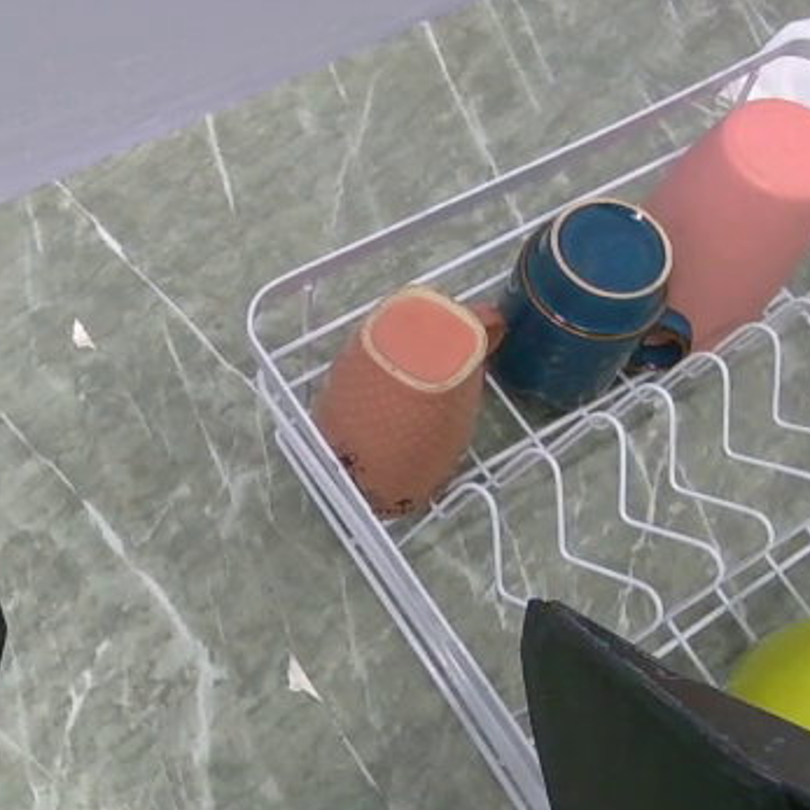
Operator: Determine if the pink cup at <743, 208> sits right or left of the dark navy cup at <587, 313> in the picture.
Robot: Right.
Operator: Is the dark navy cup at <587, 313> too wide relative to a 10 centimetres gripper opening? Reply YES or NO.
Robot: NO.
